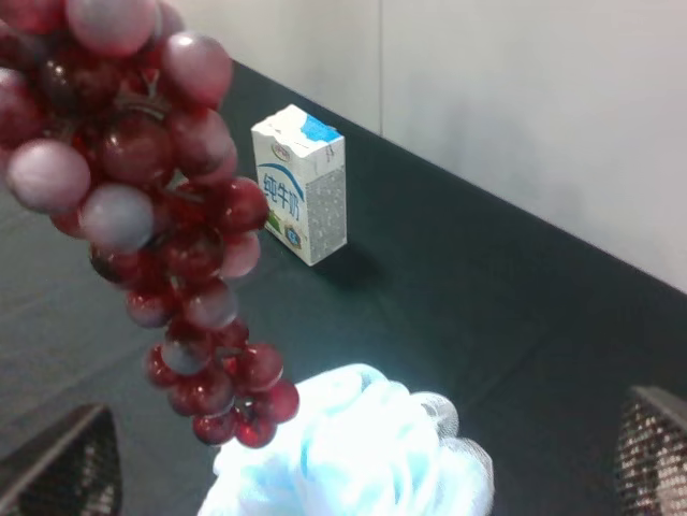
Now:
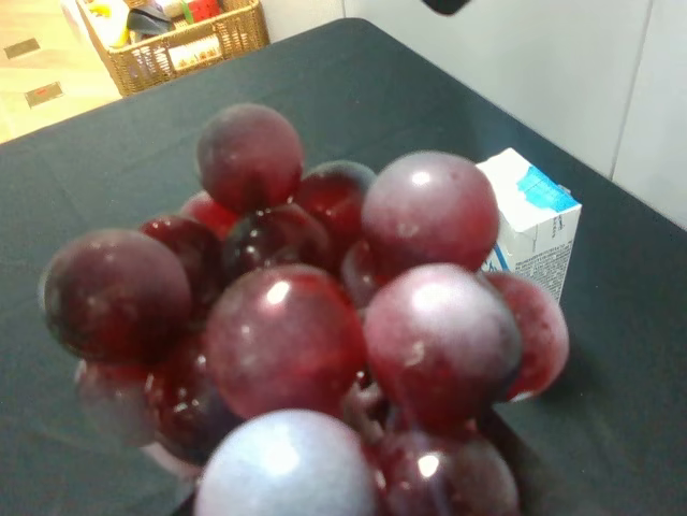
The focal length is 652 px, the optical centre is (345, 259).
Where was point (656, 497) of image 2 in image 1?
[423, 337]
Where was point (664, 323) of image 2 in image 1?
[423, 228]
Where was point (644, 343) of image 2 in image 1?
[410, 243]
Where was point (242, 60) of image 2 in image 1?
hidden
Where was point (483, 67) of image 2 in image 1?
[276, 58]
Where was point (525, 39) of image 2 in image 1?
[303, 32]
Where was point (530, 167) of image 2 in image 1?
[308, 116]
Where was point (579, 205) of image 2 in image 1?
[342, 137]
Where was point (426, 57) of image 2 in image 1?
[230, 55]
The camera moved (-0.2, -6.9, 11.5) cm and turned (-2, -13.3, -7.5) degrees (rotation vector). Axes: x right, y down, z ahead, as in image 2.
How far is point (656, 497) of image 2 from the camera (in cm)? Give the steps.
Same point in image 1: (423, 337)
Lens distortion: small
Corrected for the turn = (423, 337) rotated by (2, 13.3, 7.5) degrees = (573, 338)
Shift in y = 338 - 497 = -159 px
Pixels from centre = 338 - 259 = 79 px
Depth = (focal length · move down - pixels from centre · move ahead) / shift = (652 · (-6.9) - 79 · 11.5) / (-159) = (-4498.8 - 908.5) / (-159) = -5407.3 / (-159) = 34.0 cm
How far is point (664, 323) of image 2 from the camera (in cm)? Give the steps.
Same point in image 1: (423, 228)
Lens distortion: small
Corrected for the turn = (423, 228) rotated by (2, 13.3, 7.5) degrees = (589, 224)
Shift in y = 224 - 323 = -99 px
Pixels from centre = 224 - 259 = -35 px
Depth = (focal length · move down - pixels from centre · move ahead) / shift = (652 · (-6.9) - (-35) · 11.5) / (-99) = (-4498.8 - (-402.5)) / (-99) = -4096.3 / (-99) = 41.4 cm
